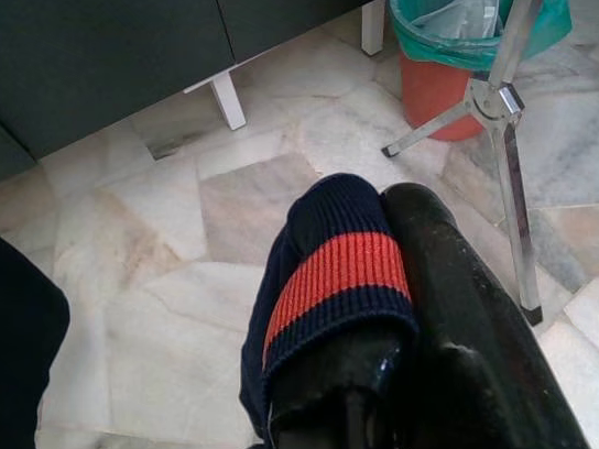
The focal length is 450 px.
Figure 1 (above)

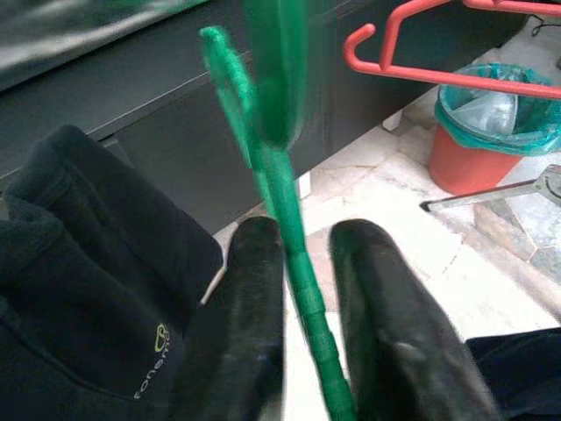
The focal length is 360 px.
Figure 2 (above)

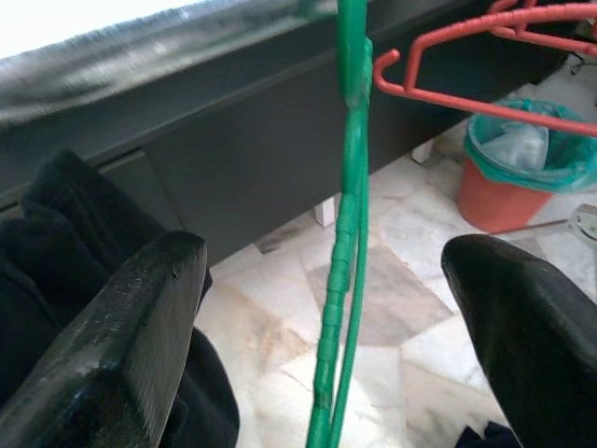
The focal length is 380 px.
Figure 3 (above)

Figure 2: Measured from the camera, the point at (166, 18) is 53.2 cm away.
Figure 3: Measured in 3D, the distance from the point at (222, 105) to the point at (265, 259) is 53.7 cm.
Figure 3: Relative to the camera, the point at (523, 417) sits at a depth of 6.8 cm.
